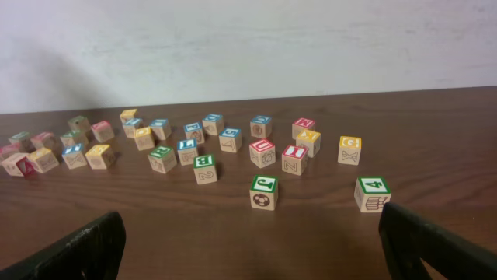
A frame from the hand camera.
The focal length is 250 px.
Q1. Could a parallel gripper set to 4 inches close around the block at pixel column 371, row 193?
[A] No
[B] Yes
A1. B

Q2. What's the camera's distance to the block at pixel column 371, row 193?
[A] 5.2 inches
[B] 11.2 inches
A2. B

